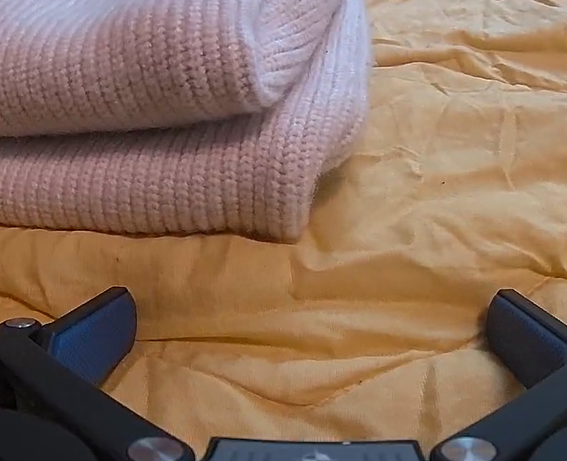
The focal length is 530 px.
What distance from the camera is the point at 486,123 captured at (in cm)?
20.0

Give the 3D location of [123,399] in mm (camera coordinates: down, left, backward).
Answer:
(43, 41, -127)

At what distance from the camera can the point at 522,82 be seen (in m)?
0.231

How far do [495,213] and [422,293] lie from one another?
0.131ft

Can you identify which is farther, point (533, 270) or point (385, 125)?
point (385, 125)

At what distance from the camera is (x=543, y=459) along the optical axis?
55 mm

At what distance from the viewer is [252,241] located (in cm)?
15.6

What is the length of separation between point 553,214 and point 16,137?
0.589ft

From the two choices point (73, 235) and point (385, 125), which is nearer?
point (73, 235)

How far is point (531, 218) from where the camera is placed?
0.522ft

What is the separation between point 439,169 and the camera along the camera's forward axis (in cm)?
18.1

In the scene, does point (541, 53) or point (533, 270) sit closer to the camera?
point (533, 270)

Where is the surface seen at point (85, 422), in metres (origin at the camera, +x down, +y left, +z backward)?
(0.026, 0.027, -0.065)

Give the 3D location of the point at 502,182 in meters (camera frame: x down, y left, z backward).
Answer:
(-0.016, -0.077, -0.176)

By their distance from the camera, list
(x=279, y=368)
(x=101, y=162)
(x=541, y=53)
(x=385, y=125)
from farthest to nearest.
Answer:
(x=541, y=53), (x=385, y=125), (x=101, y=162), (x=279, y=368)

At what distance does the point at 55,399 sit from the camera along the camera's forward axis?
0.069 meters

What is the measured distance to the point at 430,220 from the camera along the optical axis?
15.9cm

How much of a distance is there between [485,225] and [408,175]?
0.112 ft

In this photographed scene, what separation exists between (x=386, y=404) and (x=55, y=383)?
77mm

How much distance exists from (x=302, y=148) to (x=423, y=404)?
0.075 metres

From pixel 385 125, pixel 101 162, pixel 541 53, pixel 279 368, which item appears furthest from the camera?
pixel 541 53

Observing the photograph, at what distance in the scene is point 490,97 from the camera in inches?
8.49

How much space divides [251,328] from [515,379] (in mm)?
69
